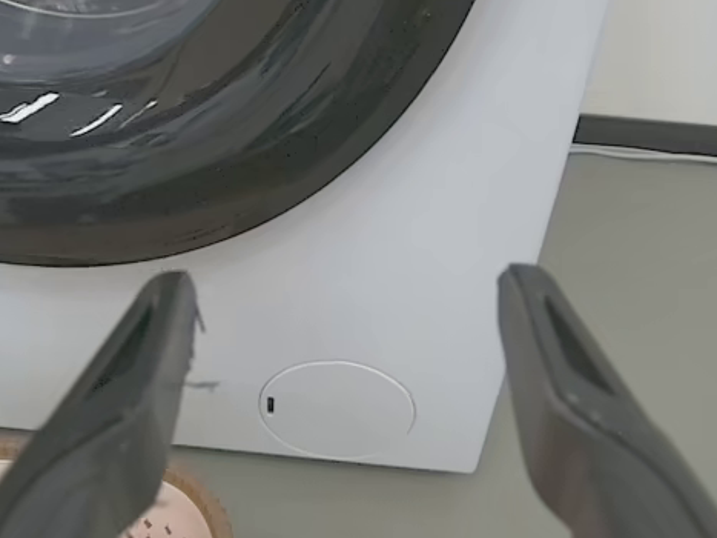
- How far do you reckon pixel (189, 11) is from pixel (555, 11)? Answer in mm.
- 171 mm
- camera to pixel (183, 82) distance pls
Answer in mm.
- 361 mm
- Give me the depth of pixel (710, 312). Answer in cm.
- 72.4 cm
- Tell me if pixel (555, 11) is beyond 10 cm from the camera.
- yes
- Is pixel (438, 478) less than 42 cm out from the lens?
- no
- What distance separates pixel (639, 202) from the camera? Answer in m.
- 0.835 m
